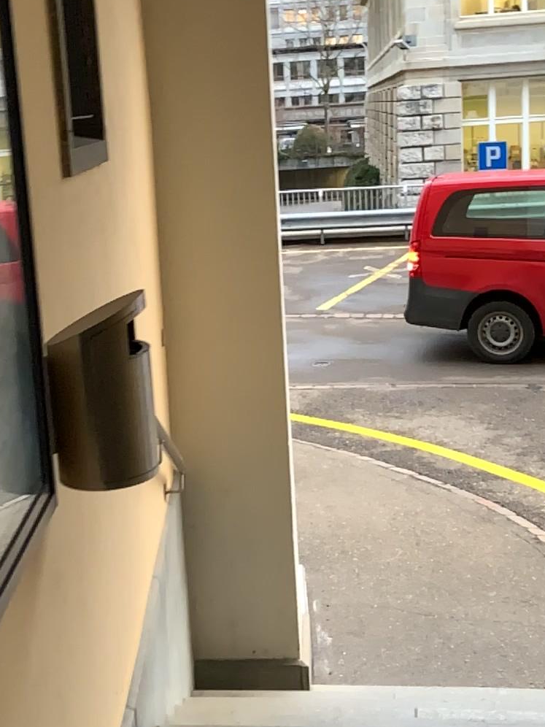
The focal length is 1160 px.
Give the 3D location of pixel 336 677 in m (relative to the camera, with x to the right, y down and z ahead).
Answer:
(0.24, 1.18, 4.49)

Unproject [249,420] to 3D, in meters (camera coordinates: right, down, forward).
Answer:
(-0.09, 0.22, 4.61)

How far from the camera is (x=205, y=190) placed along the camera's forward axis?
436cm

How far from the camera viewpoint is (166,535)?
364 cm

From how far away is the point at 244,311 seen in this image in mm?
4476

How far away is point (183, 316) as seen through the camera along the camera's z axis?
443 cm

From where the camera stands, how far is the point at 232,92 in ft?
14.0

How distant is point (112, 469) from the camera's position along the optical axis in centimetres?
205

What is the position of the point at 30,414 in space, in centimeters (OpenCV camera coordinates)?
(-38, 8, 180)

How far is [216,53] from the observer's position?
425cm

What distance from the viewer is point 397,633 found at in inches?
189

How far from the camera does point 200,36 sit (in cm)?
424
